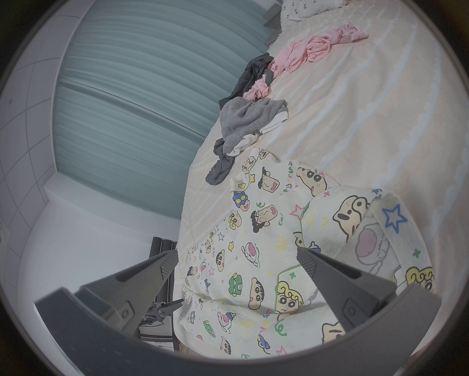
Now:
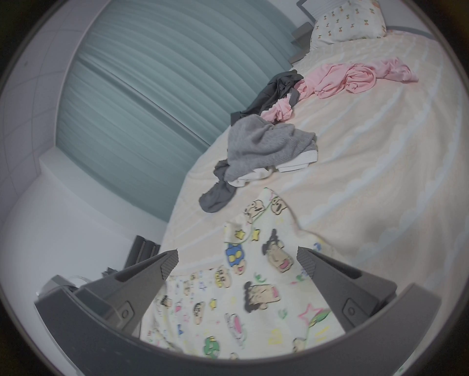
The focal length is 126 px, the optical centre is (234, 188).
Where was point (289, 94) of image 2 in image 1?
[264, 75]
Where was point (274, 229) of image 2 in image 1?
[263, 167]
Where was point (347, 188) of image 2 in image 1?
[307, 127]
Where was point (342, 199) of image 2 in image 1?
[305, 135]
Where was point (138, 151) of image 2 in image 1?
[139, 157]
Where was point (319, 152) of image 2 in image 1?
[289, 112]
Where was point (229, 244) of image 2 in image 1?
[235, 191]
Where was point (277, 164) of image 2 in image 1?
[260, 128]
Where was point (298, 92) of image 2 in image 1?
[272, 71]
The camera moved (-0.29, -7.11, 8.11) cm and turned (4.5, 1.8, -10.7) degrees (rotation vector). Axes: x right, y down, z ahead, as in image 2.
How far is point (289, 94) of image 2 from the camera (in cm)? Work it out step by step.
In image 1: (264, 75)
Lens distortion: too large to triangulate
Depth by eye ≈ 35.0 cm
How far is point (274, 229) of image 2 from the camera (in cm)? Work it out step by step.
In image 1: (263, 167)
Lens distortion: small
Corrected for the turn = (263, 167) rotated by (-4.5, -1.8, 10.7) degrees = (261, 182)
Shift in y = 182 − 229 = -47 px
Pixels from centre = 182 − 188 = -6 px
Depth = (focal length × move down − pixels from centre × move ahead) / shift = (126 × (-7.11) − (-6) × 8.11) / (-47) = (-895.86 − (-48.66)) / (-47) = -847.2 / (-47) = 18.0 cm
